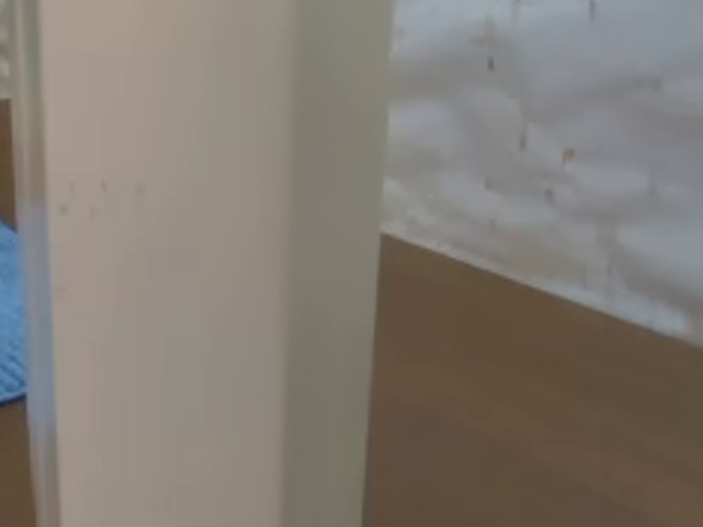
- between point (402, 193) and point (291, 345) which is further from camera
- point (402, 193)
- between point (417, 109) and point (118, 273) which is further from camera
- point (417, 109)
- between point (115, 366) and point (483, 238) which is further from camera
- point (483, 238)
